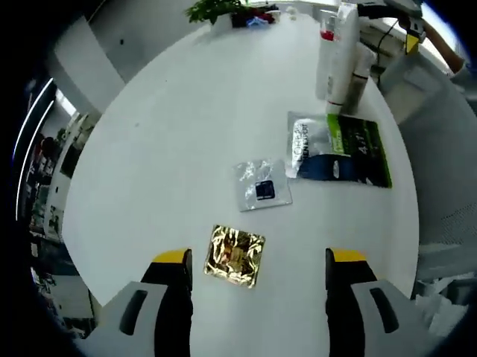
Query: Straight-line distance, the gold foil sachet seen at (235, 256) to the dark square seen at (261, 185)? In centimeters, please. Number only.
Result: 9.0
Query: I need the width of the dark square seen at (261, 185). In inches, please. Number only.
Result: 0.8
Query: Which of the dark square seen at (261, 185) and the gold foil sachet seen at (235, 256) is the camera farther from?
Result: dark square
